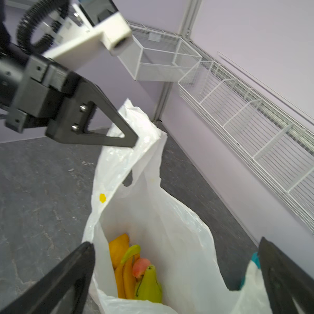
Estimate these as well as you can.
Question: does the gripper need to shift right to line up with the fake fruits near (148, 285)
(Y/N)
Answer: N

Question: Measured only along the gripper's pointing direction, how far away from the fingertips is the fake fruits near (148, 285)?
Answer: about 0.16 m

